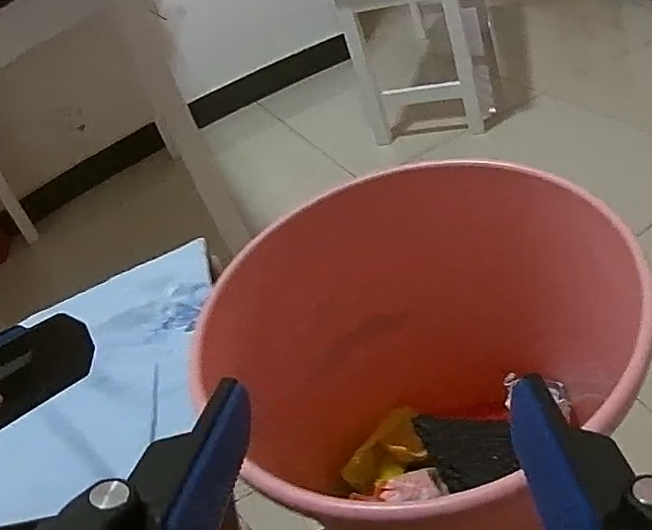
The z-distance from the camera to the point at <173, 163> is 178.9 centimetres.
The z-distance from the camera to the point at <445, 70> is 169.7 centimetres.
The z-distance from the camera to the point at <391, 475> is 35.6 centimetres.
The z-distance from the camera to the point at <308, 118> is 174.5 centimetres.
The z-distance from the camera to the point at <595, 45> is 158.3 centimetres.
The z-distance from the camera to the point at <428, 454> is 35.6 centimetres.
